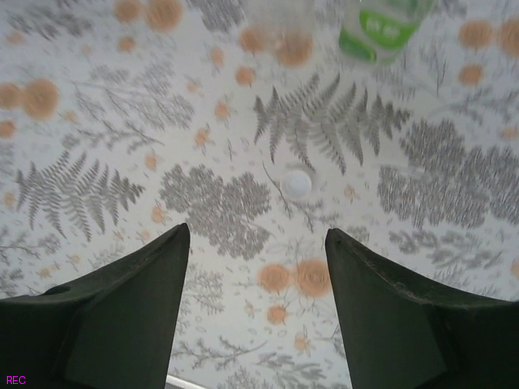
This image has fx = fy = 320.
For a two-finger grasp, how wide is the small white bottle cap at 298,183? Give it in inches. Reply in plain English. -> Maybe 1.2 inches.
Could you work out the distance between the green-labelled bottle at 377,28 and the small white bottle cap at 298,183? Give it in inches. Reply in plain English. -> Somewhere around 6.0 inches.
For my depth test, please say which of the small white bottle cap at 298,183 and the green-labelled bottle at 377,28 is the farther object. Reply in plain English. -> The small white bottle cap is farther.
